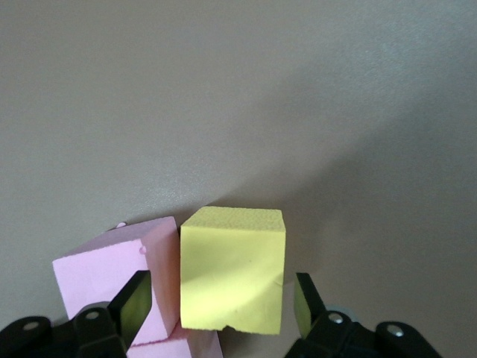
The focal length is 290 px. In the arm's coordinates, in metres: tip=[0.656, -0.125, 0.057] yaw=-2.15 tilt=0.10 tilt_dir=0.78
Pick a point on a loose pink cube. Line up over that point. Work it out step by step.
Loose pink cube: pixel (118, 271)
Spot straight below the gripper: (223, 289)
Error right in the picture: about -0.063 m
Error up in the picture: about 0.009 m
Picture right, in the arm's axes = (cos(yaw), sin(yaw)) = (cos(-2.15), sin(-2.15)) = (-0.547, -0.837)
Picture up, in the arm's axes = (-sin(yaw), cos(yaw)) = (0.837, -0.547)
Move = error right * picture right + error up * picture up = -0.063 * (-0.547, -0.837) + 0.009 * (0.837, -0.547) = (0.042, 0.048) m
New position = tip + move = (0.656, -0.125) + (0.042, 0.048) = (0.698, -0.077) m
Distance to move = sqrt(0.042^2 + 0.048^2) = 0.064 m
Lined up before moving (within 0.02 m)? 0.064 >= 0.02, so no
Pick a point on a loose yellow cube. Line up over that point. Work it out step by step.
Loose yellow cube: pixel (232, 270)
Spot straight below the gripper: (223, 289)
Error right in the picture: about 0.005 m
Error up in the picture: about 0.012 m
Picture right, in the arm's axes = (cos(yaw), sin(yaw)) = (cos(-2.15), sin(-2.15)) = (-0.547, -0.837)
Picture up, in the arm's axes = (-sin(yaw), cos(yaw)) = (0.837, -0.547)
Move = error right * picture right + error up * picture up = 0.005 * (-0.547, -0.837) + 0.012 * (0.837, -0.547) = (0.007, -0.011) m
New position = tip + move = (0.656, -0.125) + (0.007, -0.011) = (0.663, -0.136) m
Distance to move = sqrt(0.007^2 + (-0.011)^2) = 0.013 m
Lined up before moving (within 0.02 m)? 0.013 < 0.02, so yes
